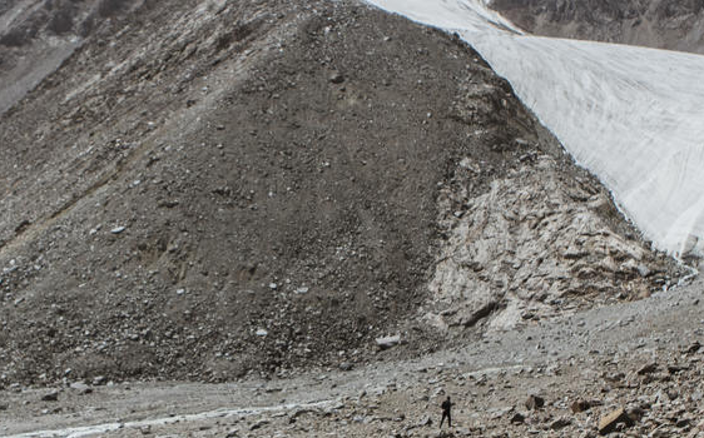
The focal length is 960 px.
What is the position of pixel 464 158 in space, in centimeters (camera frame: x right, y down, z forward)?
(398, -218, 3651)

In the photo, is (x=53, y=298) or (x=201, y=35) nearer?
(x=53, y=298)

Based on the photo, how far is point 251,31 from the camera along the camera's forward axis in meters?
46.8

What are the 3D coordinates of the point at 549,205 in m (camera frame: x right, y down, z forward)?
(6.38, -0.39, 33.34)

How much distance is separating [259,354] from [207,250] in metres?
4.78

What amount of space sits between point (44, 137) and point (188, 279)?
70.4 feet

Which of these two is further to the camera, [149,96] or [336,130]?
[149,96]

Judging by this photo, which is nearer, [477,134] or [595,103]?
[477,134]

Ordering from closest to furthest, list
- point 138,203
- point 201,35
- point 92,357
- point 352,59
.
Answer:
point 92,357 → point 138,203 → point 352,59 → point 201,35

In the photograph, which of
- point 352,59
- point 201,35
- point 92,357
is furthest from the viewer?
point 201,35

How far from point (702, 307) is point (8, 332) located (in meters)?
19.1

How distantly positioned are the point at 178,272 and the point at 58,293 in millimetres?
3920

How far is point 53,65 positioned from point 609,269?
156 ft

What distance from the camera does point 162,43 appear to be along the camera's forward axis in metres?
51.6

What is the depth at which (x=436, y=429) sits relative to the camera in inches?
661

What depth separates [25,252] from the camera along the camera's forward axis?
32380 mm

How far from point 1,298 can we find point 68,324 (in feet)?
9.98

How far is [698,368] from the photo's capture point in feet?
52.6

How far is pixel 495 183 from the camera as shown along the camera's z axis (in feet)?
115

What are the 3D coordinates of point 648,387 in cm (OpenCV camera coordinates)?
(450, 262, 1561)

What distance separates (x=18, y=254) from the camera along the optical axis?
32.5 metres

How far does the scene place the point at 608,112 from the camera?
4487 centimetres

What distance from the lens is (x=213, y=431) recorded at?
19.7 m
